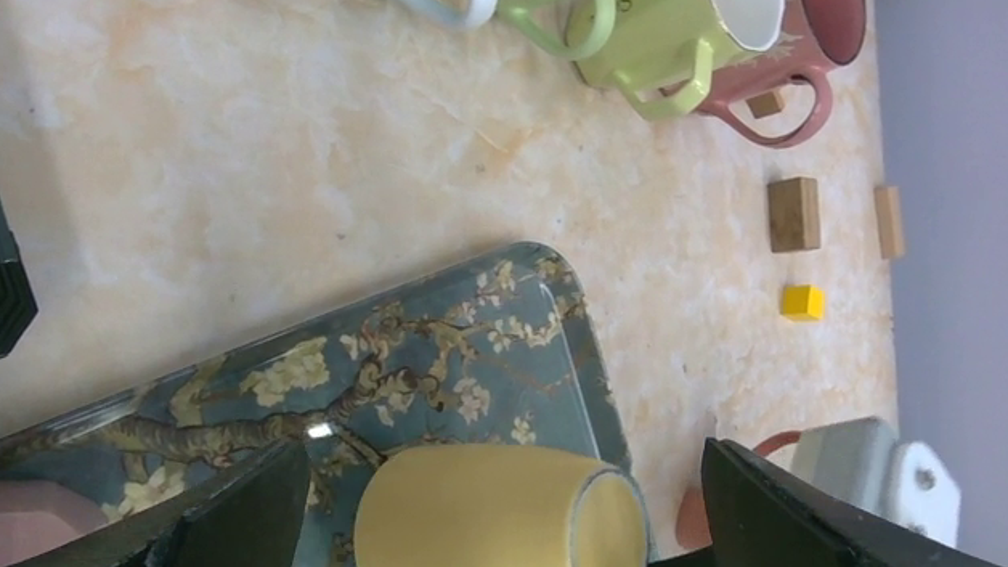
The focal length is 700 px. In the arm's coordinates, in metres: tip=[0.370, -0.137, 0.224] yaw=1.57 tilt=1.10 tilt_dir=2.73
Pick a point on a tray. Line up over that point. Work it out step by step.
Tray: pixel (455, 360)
Going straight down, the gripper lands at: (219, 441)
Error right in the image: about 0.124 m
Error up in the image: about 0.044 m
Image right, in the arm's axes = (cos(yaw), sin(yaw)) = (cos(1.57), sin(1.57)) = (0.001, 1.000)
Image up, in the arm's axes = (-sin(yaw), cos(yaw)) = (-1.000, 0.001)
Move = error right * image right + error up * image up = 0.124 * (0.001, 1.000) + 0.044 * (-1.000, 0.001) = (-0.044, 0.124) m
Target = tip + move = (0.370, -0.137) + (-0.044, 0.124) = (0.326, -0.013) m
Distance to move = sqrt((-0.044)^2 + 0.124^2) = 0.132 m
Lined up before moving (within 0.02 m)? 0.132 >= 0.02, so no
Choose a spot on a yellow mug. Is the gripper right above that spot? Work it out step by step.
Yellow mug: pixel (692, 26)
Going straight down, the gripper lands at: (219, 441)
Error right in the image: about 0.207 m
Error up in the image: about 0.221 m
Image right, in the arm's axes = (cos(yaw), sin(yaw)) = (cos(1.57), sin(1.57)) = (0.001, 1.000)
Image up, in the arm's axes = (-sin(yaw), cos(yaw)) = (-1.000, 0.001)
Move = error right * image right + error up * image up = 0.207 * (0.001, 1.000) + 0.221 * (-1.000, 0.001) = (-0.221, 0.207) m
Target = tip + move = (0.370, -0.137) + (-0.221, 0.207) = (0.149, 0.070) m
Distance to move = sqrt((-0.221)^2 + 0.207^2) = 0.303 m
Lined up (within 0.02 m)? 0.303 >= 0.02, so no
